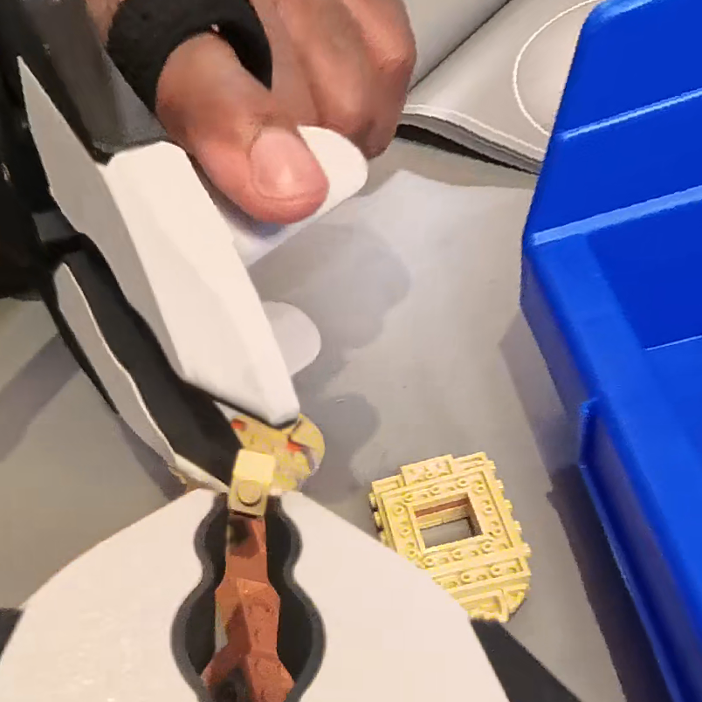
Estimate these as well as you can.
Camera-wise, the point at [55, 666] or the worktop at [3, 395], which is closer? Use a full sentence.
The point at [55, 666] and the worktop at [3, 395] differ in depth, and the closer of them is the point at [55, 666].
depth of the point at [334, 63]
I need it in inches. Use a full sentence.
The point at [334, 63] sits 8.1 in from the camera.
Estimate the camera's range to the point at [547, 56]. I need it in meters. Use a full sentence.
Looking through the camera, the point at [547, 56] is about 0.369 m away.
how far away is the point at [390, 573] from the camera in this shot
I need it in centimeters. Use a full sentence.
In camera coordinates, the point at [390, 573] has a depth of 10.1 cm.
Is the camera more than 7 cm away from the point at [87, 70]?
Yes
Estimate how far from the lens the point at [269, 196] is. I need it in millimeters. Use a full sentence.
The range from the camera to the point at [269, 196] is 144 mm.
